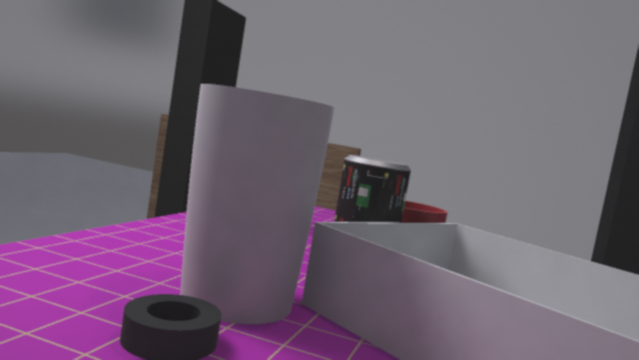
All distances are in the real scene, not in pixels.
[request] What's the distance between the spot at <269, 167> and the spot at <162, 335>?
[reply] 12.3 cm
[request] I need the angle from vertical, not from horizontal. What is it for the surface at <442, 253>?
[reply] 0 deg
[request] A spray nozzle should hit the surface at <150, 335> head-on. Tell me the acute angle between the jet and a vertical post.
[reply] 90 deg
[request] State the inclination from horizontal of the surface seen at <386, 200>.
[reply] 90 deg
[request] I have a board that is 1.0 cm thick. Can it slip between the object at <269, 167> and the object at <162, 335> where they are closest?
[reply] yes
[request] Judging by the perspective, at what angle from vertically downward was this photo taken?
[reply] 85 deg
